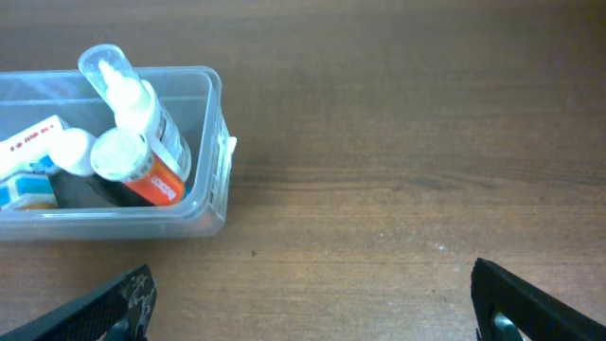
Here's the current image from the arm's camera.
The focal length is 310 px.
What forward advance puts the fingertips level with the container near [44, 94] in cm? Digits only.
=> 21.3
To get my fingers lined up with the container near [44, 94], which way and how far do I move sideways in cm? Digits only. Positive means right.
=> -23.9
Say whether I should move up or down, in my camera's view, to point at the container near [44, 94].
=> up
